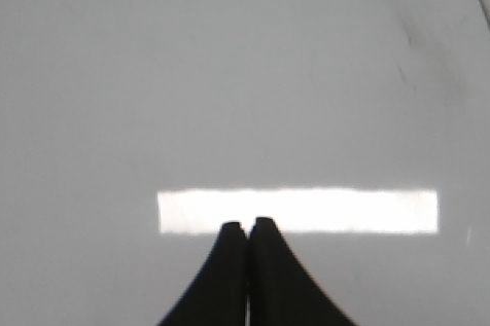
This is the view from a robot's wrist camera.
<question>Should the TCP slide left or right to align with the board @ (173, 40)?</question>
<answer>left</answer>
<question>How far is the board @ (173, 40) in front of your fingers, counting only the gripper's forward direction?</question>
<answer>~20.8 centimeters</answer>
